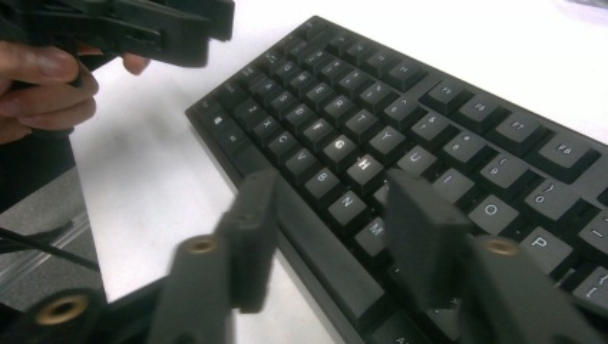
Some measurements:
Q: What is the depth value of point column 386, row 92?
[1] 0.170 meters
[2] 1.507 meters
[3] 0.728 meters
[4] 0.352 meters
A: [1] 0.170 meters
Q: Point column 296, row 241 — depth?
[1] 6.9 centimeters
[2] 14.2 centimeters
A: [2] 14.2 centimeters
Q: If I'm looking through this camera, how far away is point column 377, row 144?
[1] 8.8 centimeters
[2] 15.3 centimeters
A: [2] 15.3 centimeters
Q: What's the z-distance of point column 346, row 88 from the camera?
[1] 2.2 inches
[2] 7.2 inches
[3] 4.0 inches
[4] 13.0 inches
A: [2] 7.2 inches
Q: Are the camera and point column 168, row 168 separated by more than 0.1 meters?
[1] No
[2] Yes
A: [2] Yes
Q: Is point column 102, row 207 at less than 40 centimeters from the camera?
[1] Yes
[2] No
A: [1] Yes
